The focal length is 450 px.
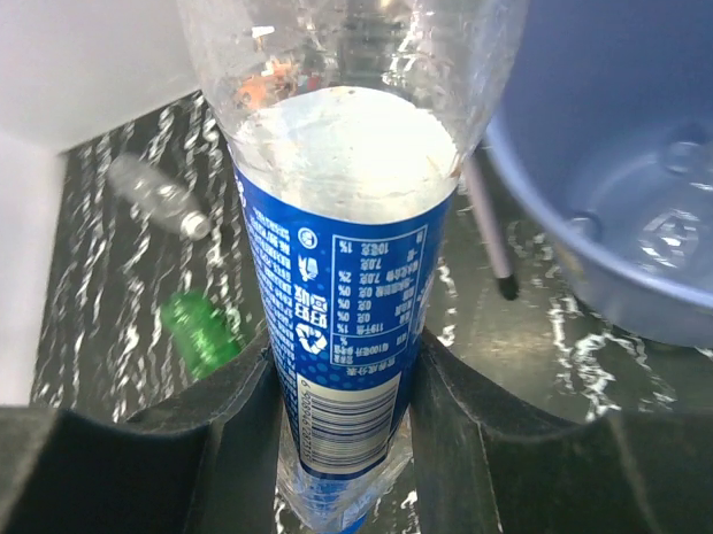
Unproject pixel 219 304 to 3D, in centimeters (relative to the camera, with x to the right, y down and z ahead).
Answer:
(-18.8, 5.2, 61.5)

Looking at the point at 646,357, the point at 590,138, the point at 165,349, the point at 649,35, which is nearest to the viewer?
the point at 649,35

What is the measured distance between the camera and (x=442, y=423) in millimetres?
70

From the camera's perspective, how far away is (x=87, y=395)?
68.0cm

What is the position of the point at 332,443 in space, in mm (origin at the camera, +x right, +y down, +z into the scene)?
(-6, 44, 111)

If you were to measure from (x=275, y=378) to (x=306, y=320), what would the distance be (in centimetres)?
1.7

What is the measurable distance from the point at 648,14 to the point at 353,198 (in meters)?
0.313

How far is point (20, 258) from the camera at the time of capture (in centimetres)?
82.0

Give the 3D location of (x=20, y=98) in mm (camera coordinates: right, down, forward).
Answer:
(-579, -291, 767)

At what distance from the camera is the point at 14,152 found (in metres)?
0.850

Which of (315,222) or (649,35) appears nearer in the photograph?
(315,222)

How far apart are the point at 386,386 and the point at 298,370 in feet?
0.067

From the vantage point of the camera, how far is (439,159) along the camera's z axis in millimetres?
76

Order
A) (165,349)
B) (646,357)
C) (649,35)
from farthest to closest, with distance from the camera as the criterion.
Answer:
(165,349) > (646,357) > (649,35)

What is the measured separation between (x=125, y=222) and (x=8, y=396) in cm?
36.1

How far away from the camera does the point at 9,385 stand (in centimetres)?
75.9

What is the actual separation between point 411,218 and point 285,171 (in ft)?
0.072

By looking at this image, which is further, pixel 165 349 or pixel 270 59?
pixel 165 349

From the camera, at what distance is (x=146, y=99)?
0.786 m

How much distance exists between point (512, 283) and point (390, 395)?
0.380m

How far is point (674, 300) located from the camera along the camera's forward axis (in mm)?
162

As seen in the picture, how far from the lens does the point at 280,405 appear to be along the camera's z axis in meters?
0.080

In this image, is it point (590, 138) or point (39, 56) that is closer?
point (590, 138)
